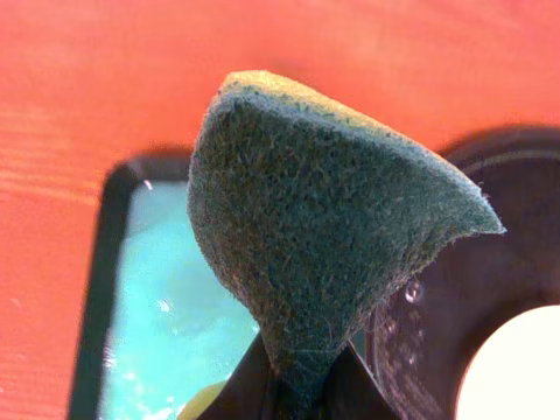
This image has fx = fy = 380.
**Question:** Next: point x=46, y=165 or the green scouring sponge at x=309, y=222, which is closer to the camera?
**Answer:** the green scouring sponge at x=309, y=222

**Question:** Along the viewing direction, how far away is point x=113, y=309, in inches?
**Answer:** 11.3 in

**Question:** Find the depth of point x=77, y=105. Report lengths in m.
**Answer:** 0.333 m

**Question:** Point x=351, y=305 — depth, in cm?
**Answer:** 6.8 cm

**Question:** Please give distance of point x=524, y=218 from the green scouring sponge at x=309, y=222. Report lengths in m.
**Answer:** 0.325 m

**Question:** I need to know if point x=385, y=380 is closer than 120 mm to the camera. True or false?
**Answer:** false

